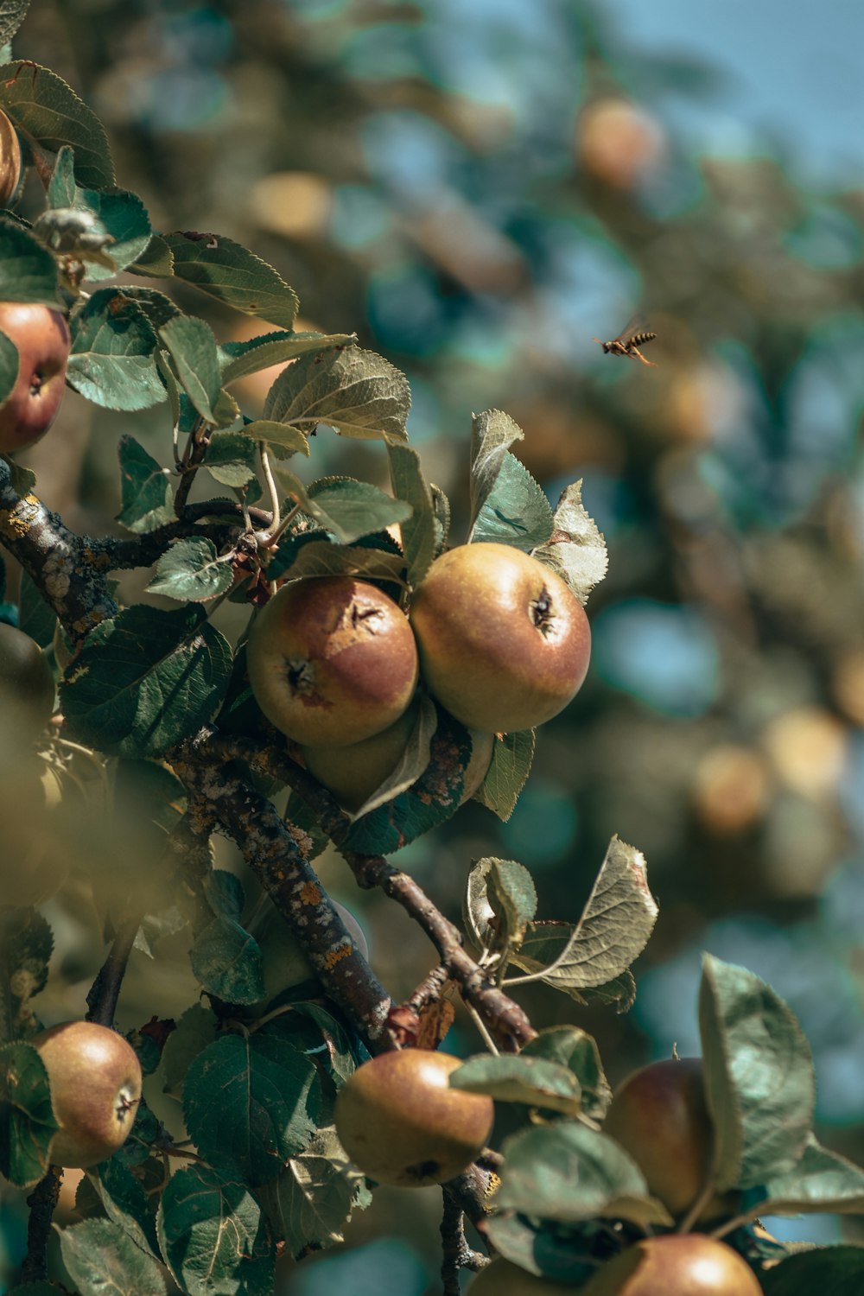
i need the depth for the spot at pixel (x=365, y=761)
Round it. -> 77 cm
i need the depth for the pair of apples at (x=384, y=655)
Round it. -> 74 cm
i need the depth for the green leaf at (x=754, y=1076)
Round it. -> 67 cm
